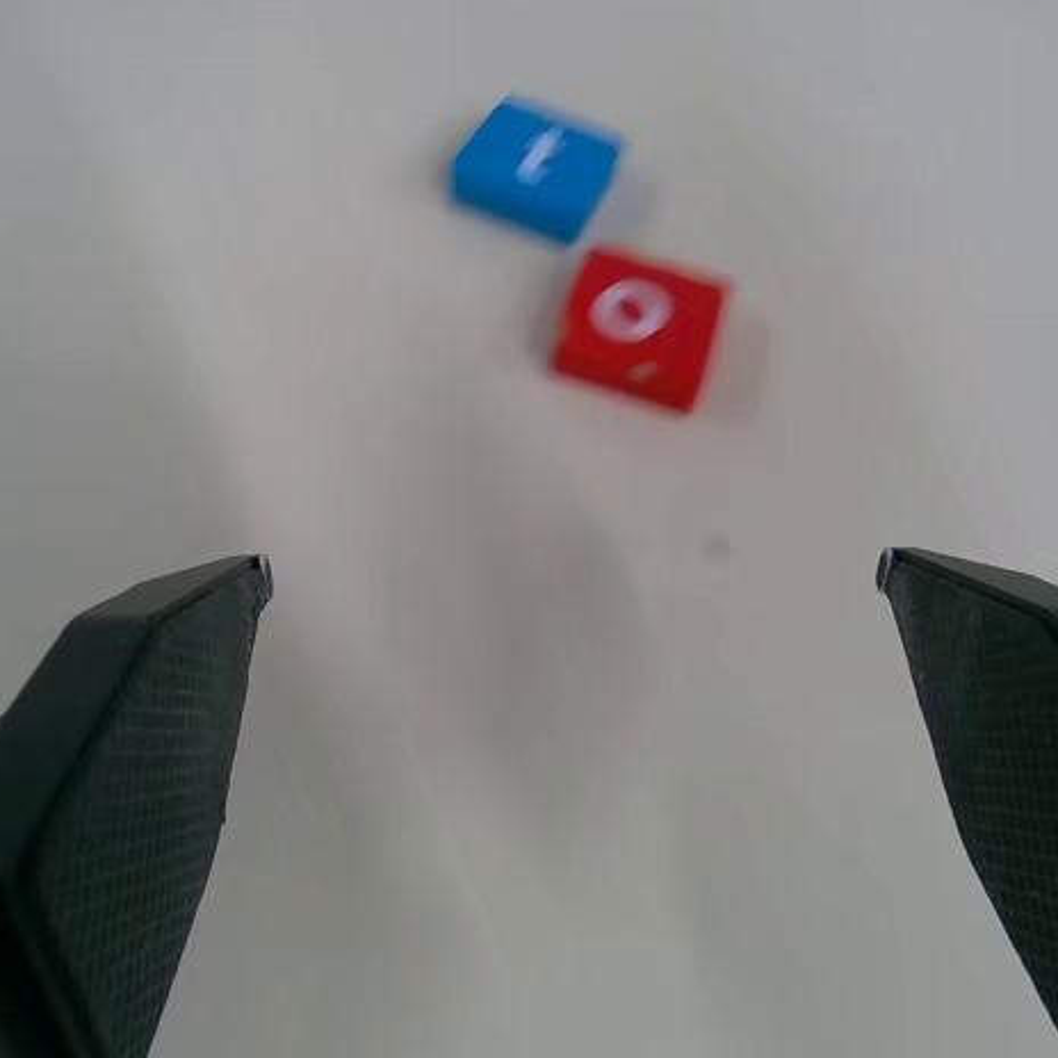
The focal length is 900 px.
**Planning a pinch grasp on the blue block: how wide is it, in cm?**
around 3.3 centimeters

